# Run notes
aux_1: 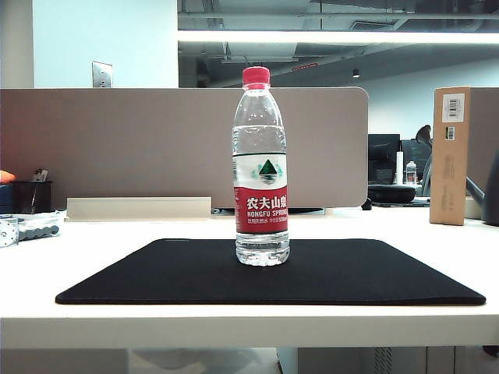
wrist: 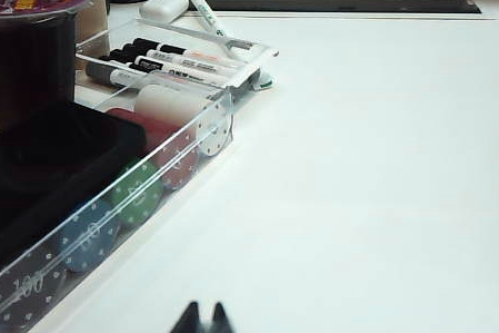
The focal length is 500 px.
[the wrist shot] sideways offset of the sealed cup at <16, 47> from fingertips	5.1 in left
